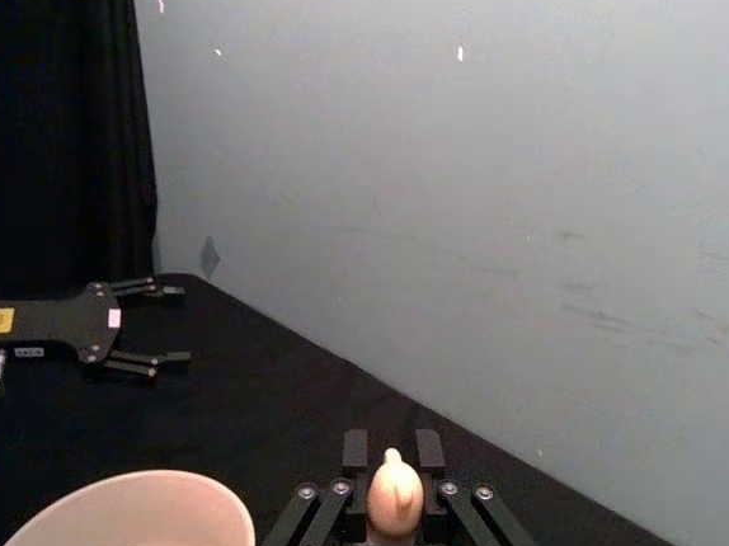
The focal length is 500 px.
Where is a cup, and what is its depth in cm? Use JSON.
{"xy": [117, 531], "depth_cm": 31.0}
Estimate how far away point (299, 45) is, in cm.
59.7
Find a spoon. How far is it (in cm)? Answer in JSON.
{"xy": [396, 494], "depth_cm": 13.2}
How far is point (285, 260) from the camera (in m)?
0.704
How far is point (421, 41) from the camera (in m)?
0.474
